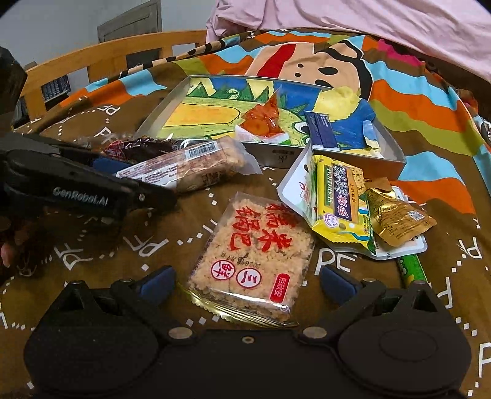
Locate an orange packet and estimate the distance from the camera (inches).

(264, 118), 11.9 in

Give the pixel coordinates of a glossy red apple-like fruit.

I don't see the glossy red apple-like fruit anywhere in the frame.

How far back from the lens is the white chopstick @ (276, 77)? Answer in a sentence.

I can't find the white chopstick in this picture.

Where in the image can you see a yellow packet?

(341, 199)

